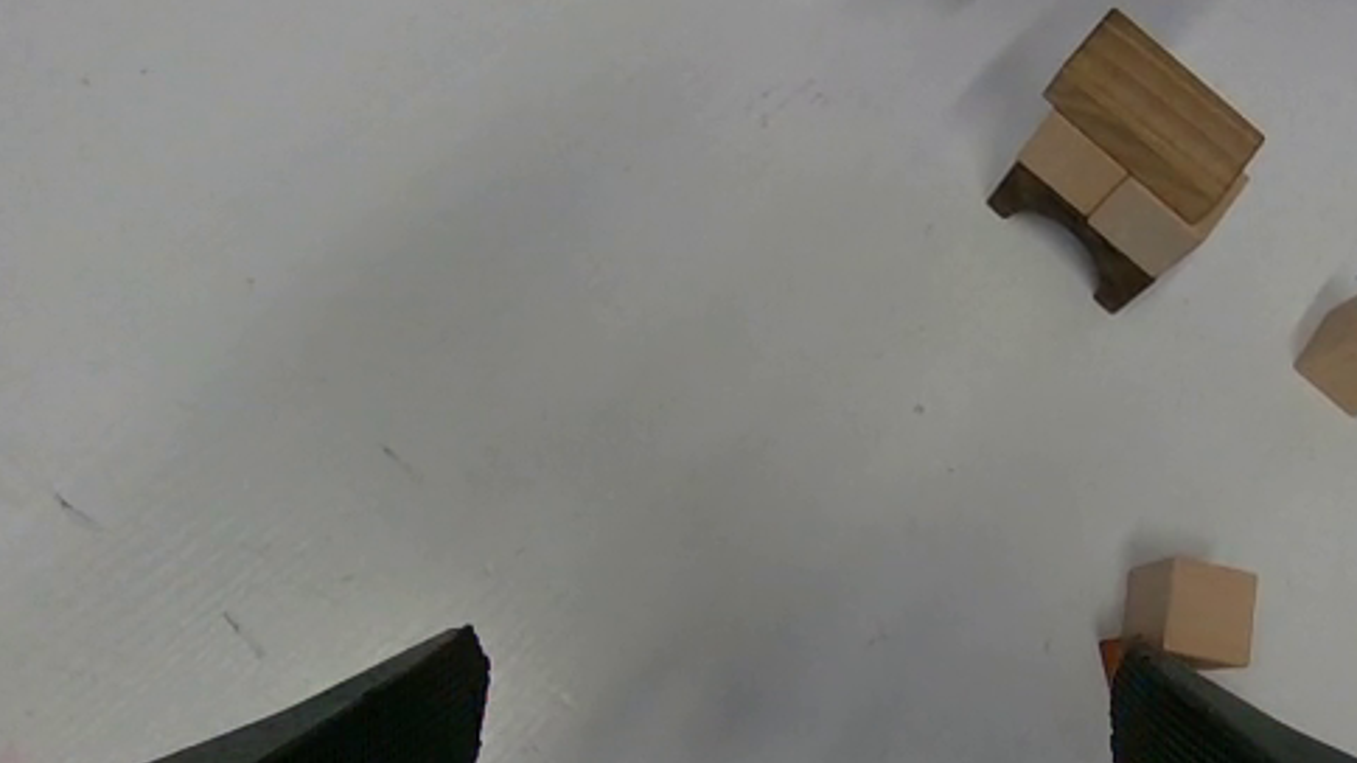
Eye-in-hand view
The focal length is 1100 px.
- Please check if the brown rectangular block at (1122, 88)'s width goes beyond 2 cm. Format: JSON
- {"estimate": true}
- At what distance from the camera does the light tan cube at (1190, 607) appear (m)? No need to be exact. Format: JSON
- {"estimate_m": 0.34}
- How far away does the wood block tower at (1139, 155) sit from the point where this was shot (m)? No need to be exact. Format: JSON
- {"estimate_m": 0.32}
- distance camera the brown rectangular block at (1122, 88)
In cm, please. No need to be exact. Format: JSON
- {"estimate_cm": 31}
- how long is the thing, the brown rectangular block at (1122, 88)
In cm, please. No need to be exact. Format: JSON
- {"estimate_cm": 6}
